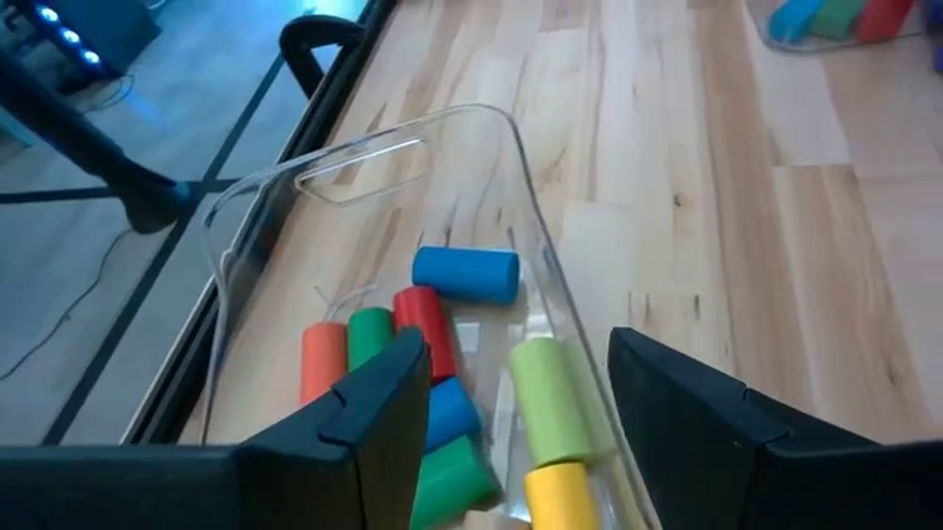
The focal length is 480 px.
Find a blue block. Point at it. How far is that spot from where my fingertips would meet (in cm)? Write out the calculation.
Where the fingertips would meet: at (520, 353), depth ≈ 11.0 cm
Blue block: at (473, 274), depth ≈ 28.4 cm
Forward = object depth - fingertip depth = 28.4 - 11.0 = 17.4 cm
Right of the fingertips ≈ -1.1 cm
Down from the fingertips ≈ -1.6 cm
Straight-line distance = √(forward² + right² + down²) = √(17.4² + (-1.1)² + (-1.6)²) = 17.5 cm
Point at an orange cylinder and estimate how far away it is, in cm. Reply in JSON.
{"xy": [326, 336], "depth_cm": 28.2}
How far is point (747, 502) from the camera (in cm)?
6.0
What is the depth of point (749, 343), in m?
0.25
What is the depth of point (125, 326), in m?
1.64
